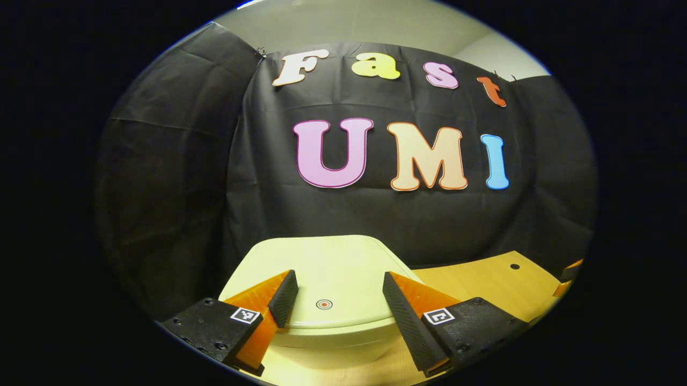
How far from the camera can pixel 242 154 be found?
26.38 inches

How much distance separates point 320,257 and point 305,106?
665mm

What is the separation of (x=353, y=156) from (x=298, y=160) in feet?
0.723

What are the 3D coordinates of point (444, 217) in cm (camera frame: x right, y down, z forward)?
(41.6, 10.6, 60.4)

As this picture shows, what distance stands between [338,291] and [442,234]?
2.116 ft

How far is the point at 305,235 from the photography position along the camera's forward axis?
0.696m

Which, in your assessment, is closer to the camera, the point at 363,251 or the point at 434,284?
the point at 363,251

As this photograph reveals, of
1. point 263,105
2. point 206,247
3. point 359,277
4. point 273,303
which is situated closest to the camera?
point 273,303

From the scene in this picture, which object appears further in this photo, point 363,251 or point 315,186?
point 315,186

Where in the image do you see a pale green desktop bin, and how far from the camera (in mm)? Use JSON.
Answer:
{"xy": [327, 278], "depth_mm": 163}

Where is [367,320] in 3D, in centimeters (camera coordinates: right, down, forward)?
(1.9, 11.4, 9.9)

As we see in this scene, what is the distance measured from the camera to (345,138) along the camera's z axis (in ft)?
2.005

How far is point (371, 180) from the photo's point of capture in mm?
627

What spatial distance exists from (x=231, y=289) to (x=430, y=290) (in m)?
0.186

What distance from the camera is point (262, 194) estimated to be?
702 millimetres

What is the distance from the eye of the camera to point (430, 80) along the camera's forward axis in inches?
21.51

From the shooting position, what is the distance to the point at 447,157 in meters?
0.578

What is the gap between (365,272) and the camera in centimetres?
17.4
